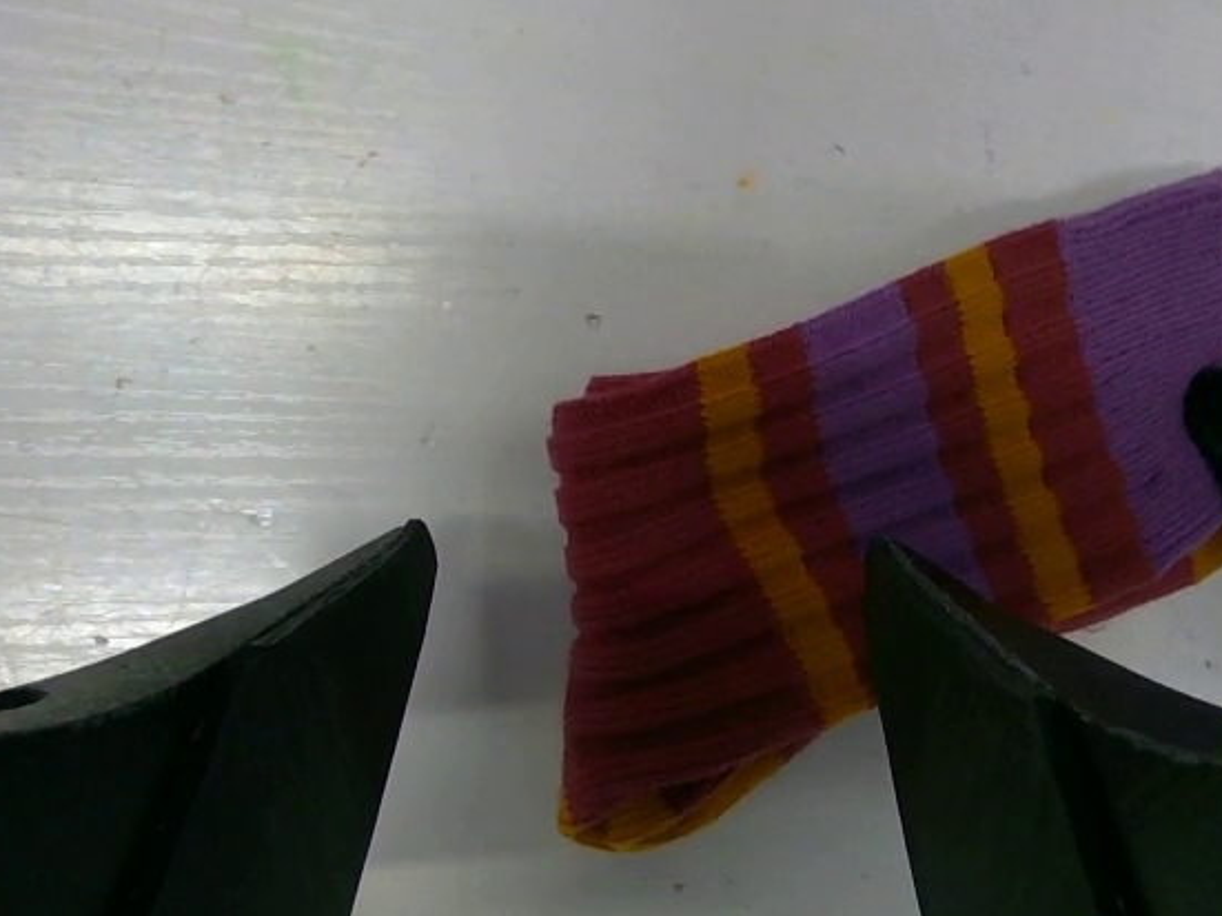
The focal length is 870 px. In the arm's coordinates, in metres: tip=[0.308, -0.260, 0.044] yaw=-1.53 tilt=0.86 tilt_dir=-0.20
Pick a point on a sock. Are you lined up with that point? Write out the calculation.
Sock: pixel (981, 411)
Spot straight below the gripper: (627, 539)
Error right in the image ≈ 0.070 m
Error up in the image ≈ 0.025 m
Image right, in the arm's axes = (cos(yaw), sin(yaw)) = (cos(-1.53), sin(-1.53)) = (0.041, -0.999)
Image up, in the arm's axes = (-sin(yaw), cos(yaw)) = (0.999, 0.041)
Move = error right × image right + error up × image up = 0.070 × (0.041, -0.999) + 0.025 × (0.999, 0.041) = (0.028, -0.069) m
New position = tip + move = (0.308, -0.260) + (0.028, -0.069) = (0.336, -0.329) m
Distance to move = √(0.028² + (-0.069)²) = 0.074 m
Lined up (within 0.02 m)? 0.074 ≥ 0.02, so no
